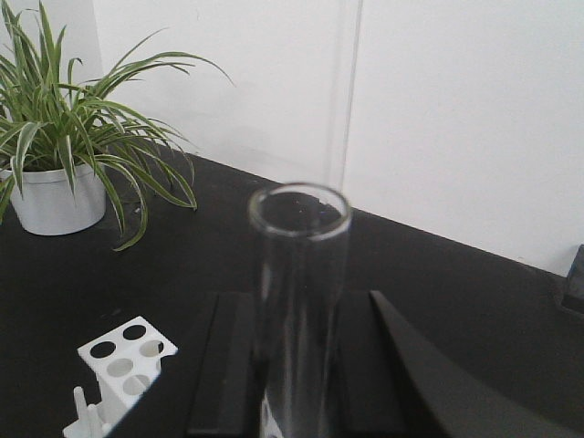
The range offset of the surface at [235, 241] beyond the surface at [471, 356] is 0.215 meters.
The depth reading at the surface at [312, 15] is 0.828 meters.
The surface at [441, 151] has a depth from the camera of 0.785 meters.
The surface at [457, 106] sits 0.743 meters from the camera.
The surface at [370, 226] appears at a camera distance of 0.863 meters.
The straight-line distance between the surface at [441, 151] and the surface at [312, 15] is 0.338 meters.
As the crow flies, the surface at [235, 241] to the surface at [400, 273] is 0.286 meters.
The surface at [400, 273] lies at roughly 0.734 meters from the camera.
